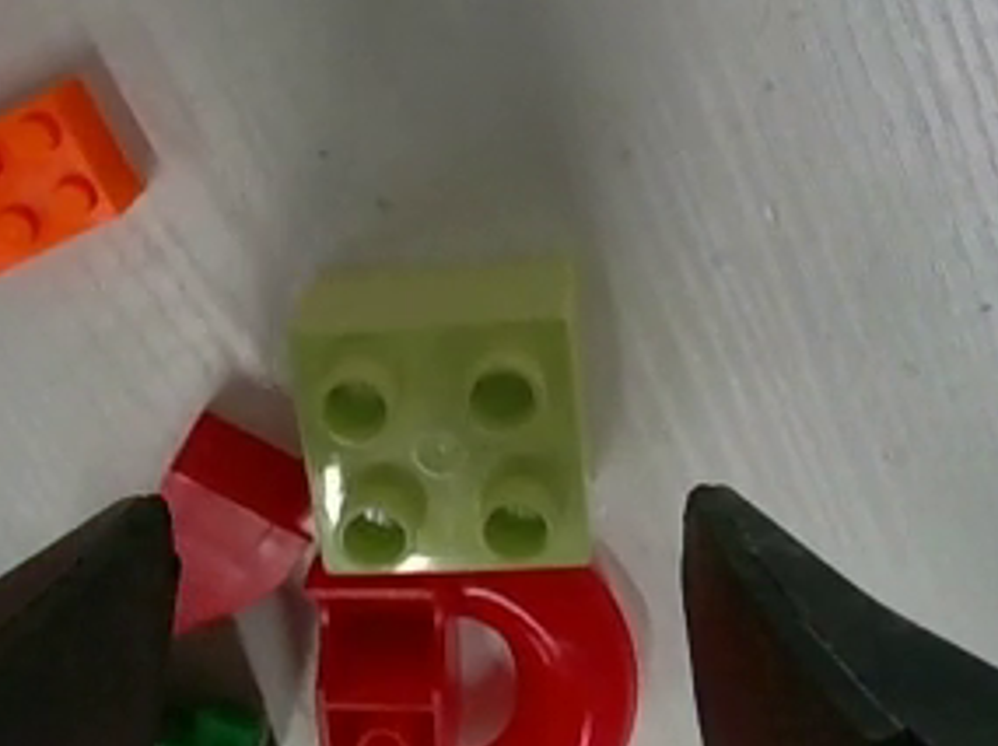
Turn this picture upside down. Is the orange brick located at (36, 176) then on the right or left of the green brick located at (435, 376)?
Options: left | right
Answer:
right
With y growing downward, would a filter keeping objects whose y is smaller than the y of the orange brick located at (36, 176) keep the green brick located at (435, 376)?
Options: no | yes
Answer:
no
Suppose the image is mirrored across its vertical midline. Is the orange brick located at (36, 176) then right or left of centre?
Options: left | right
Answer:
right
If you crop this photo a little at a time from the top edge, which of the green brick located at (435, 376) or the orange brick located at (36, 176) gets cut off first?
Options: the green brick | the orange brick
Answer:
the orange brick
